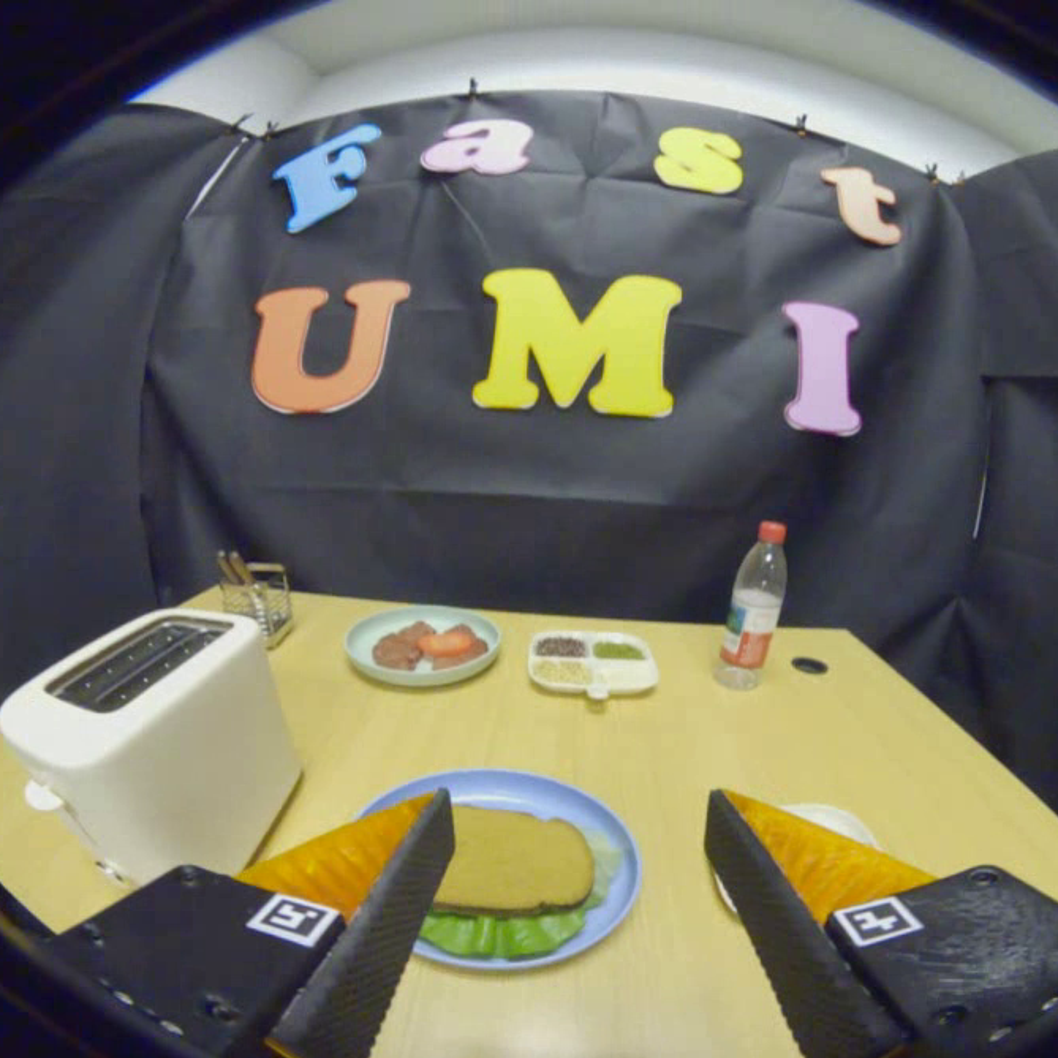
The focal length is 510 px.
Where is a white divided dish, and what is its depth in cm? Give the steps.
Location: (589, 674)
Opposite edges: (527, 662), (656, 668)
Span in the image = sqrt((656 - 527)^2 + (668 - 662)^2) = 129 px
Physical span ≈ 16.4 cm
Distance = focal length * physical span / span in the image = 510 * 16.4 / 129 = 64.8 cm
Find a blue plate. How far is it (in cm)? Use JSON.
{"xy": [497, 788], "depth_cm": 37.3}
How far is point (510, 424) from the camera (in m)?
0.86
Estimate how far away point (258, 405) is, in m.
0.77
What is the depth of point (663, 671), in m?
0.67
